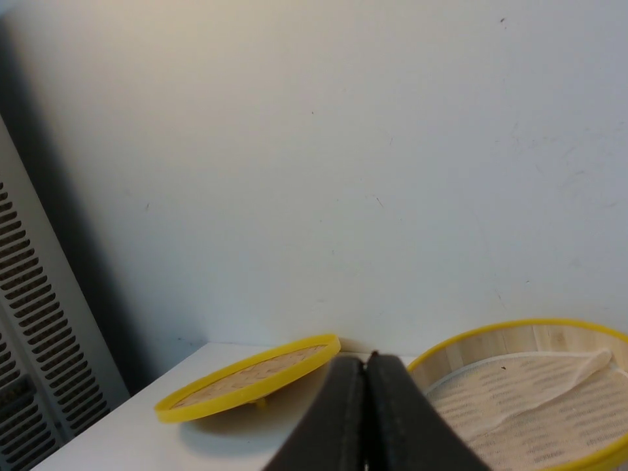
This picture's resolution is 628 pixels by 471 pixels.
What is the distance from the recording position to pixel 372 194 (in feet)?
2.46

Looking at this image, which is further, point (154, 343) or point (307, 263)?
point (154, 343)

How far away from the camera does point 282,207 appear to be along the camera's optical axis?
0.85 m

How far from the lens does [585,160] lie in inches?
22.80

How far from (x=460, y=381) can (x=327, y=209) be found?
283 mm

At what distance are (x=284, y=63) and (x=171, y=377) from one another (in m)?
0.59

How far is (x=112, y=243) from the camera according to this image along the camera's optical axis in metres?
1.16

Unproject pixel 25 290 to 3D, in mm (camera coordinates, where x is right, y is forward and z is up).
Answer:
(-521, 1109, -101)

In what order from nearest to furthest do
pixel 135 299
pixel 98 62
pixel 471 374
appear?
pixel 471 374, pixel 98 62, pixel 135 299

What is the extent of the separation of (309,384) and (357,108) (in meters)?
0.40

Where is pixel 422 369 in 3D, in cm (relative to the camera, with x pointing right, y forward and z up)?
(12.6, 68.2, -15.6)

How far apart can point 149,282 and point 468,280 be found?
0.66m

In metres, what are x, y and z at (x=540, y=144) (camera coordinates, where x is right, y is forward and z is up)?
(0.232, 0.598, 0.093)

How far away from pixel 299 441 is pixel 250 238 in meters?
0.84

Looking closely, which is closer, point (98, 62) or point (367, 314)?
point (367, 314)

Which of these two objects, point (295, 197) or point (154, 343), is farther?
point (154, 343)

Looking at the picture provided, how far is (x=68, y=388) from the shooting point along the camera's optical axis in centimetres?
115.3

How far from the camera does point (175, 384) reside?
1.01 m

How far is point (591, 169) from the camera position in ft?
1.90

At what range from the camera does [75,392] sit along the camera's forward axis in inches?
45.87

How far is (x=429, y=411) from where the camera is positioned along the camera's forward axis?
0.09 meters

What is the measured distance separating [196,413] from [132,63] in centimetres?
52.5

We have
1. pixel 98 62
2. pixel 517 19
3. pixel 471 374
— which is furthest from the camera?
pixel 98 62
